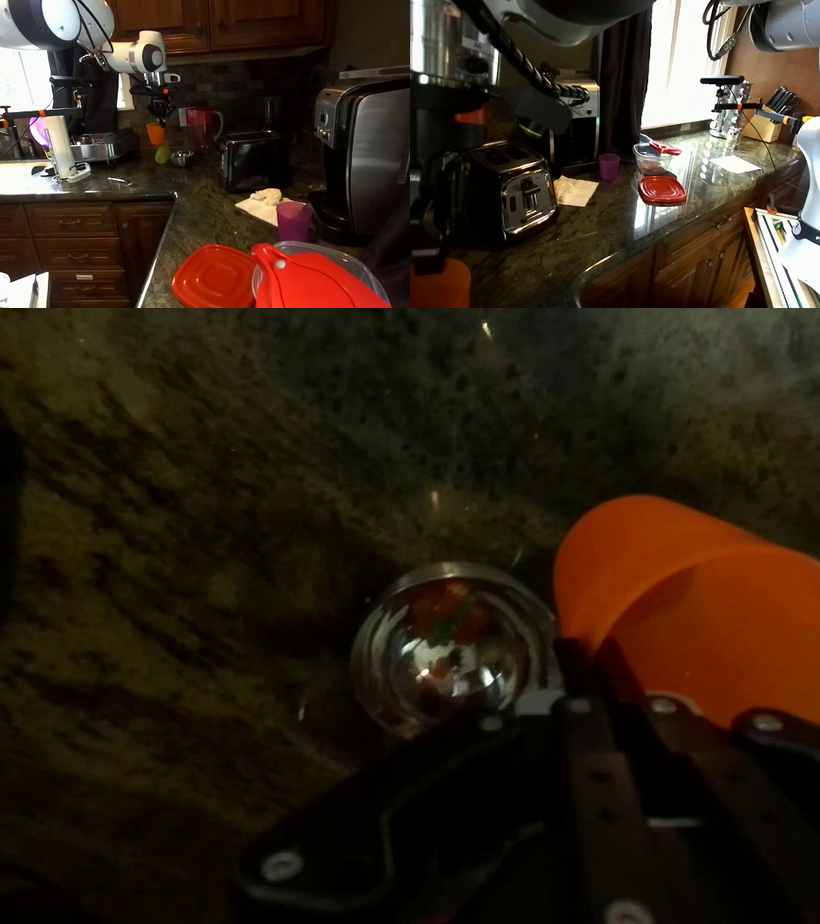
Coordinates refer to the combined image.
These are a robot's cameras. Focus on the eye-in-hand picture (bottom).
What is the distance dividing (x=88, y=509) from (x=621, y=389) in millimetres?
305

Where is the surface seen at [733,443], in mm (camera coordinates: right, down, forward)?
(190, -102, 353)

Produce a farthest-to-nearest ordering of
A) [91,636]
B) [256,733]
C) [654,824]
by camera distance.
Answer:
[256,733], [91,636], [654,824]

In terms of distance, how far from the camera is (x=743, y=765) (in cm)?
9.6

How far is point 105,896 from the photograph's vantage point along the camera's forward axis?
54.9 cm

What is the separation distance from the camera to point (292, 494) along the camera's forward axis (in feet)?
1.206

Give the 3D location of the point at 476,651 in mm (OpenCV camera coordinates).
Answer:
(43, 23, 396)

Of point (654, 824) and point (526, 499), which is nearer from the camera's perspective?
point (654, 824)

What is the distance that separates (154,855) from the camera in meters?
0.527

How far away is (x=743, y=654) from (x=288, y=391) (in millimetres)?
257

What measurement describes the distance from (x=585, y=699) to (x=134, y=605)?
0.344 m

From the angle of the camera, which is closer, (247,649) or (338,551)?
(338,551)

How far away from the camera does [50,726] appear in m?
0.451

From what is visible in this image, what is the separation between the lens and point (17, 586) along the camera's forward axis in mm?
395

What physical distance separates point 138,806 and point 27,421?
288mm

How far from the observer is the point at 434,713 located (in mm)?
415

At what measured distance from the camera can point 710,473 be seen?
1.192 ft
